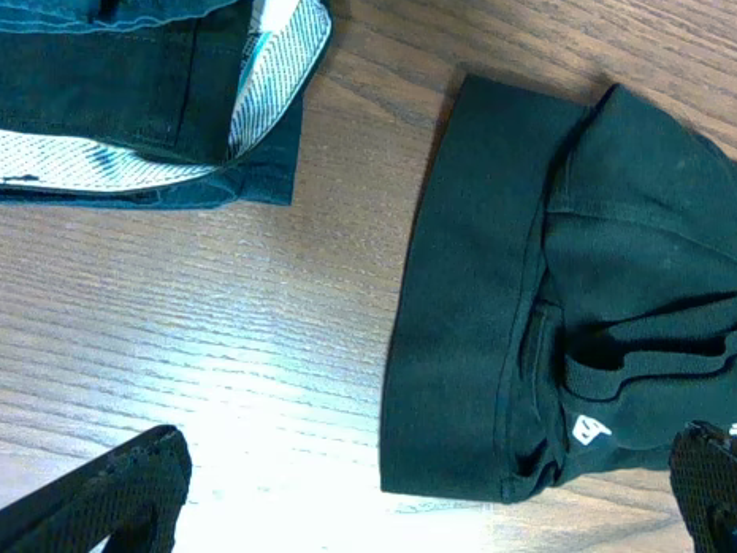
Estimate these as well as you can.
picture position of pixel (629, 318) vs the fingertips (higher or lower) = Higher
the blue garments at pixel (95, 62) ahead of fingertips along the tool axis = 104 mm
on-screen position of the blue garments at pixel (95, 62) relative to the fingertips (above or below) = Above
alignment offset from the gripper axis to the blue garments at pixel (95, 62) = Left: 107 mm; up: 60 mm
